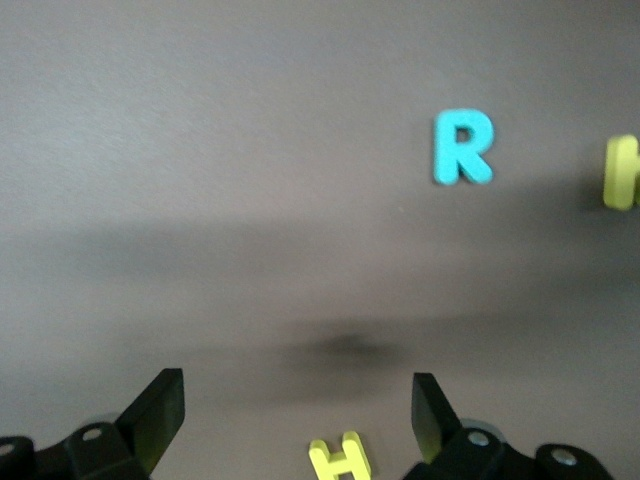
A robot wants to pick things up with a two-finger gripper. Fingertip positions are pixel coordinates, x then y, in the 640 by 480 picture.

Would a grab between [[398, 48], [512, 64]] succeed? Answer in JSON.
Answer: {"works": false, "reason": "misses"}

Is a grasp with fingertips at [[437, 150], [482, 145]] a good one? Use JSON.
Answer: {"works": false, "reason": "too_narrow"}

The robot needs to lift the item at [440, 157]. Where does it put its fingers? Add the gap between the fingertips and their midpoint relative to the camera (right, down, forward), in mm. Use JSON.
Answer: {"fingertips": [[410, 149], [509, 146]], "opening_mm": 47, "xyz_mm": [66, -47, 188]}

